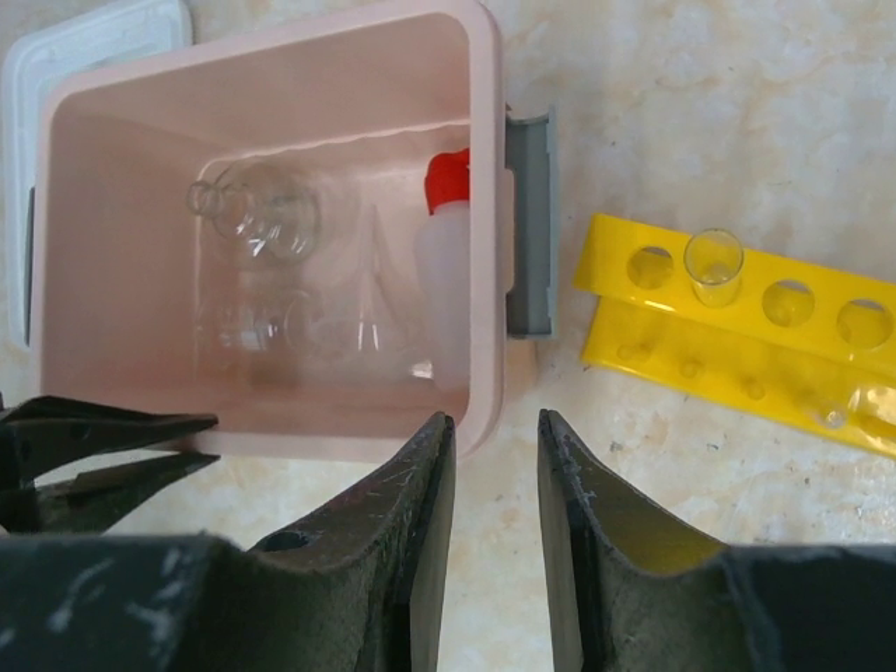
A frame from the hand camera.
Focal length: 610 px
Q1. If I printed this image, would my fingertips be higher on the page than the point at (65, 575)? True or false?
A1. True.

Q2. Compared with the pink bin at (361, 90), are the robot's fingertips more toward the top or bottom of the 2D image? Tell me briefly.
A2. The robot's fingertips are closer to the bottom edge than the pink bin at (361, 90).

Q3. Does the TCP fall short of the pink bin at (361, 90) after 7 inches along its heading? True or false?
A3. True.

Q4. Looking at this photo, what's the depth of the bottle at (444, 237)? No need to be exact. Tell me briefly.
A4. Somewhere near 14 inches.

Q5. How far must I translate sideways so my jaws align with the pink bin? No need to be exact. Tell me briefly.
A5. From here, 3 inches to the left.

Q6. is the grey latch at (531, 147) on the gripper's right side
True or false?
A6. True.

